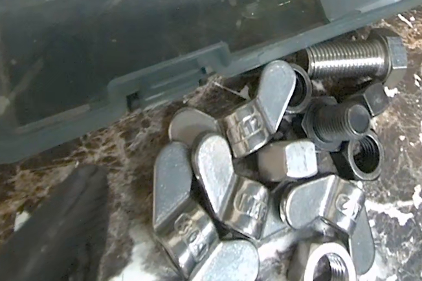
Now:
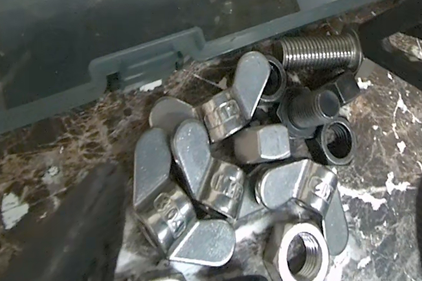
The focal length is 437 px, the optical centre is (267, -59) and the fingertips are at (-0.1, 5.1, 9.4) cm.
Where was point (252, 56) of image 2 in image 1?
[276, 65]
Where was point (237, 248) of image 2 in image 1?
[261, 268]
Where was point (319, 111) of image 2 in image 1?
[349, 127]
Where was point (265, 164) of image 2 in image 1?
[291, 182]
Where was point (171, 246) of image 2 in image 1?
[193, 270]
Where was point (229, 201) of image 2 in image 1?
[252, 221]
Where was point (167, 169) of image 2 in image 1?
[188, 187]
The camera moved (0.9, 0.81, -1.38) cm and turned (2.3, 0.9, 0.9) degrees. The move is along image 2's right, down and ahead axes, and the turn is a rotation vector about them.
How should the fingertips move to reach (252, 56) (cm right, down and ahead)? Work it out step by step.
In image 1: (276, 65)
Lens distortion: small
With the camera's turn undone = (276, 65) rotated by (-2.3, -0.9, -0.9) degrees = (271, 84)
Parallax in y = 84 − 56 = 28 px
Pixels from centre = 84 − (-59) = 143 px
Depth = (focal length × move down − pixels from centre × move ahead) / parallax = (437 × 0.81 − 143 × (-1.38)) / 28 = (353.97 − (-197.34)) / 28 = 551.31 / 28 = 19.7 cm
Right of the camera ≈ -0.7 cm
Down from the camera ≈ 4.8 cm
From the fingertips = (right, down, depth) − fingertips = (-0.7, 4.8, 19.7) − (-0.1, 5.1, 9.4) = (-0.6, -0.3, 10.3) cm
Between the fingers? no
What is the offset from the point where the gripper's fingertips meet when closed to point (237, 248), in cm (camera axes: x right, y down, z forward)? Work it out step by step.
In image 1: (261, 268)
Lens distortion: small
With the camera's turn undone = (261, 268) rotated by (-2.3, -0.9, -0.9) degrees = (259, 296)
Parallax in y = 296 − 248 = 48 px
Pixels from centre = 296 − (-59) = 355 px
Depth = (focal length × move down − pixels from centre × move ahead) / parallax = (437 × 0.81 − 355 × (-1.38)) / 48 = (353.97 − (-489.9)) / 48 = 843.87 / 48 = 17.6 cm
Right of the camera ≈ -1.2 cm
Down from the camera ≈ 11.6 cm
From the fingertips = (right, down, depth) − fingertips = (-1.2, 11.6, 17.6) − (-0.1, 5.1, 9.4) = (-1.1, 6.5, 8.2) cm
Between the fingers? no
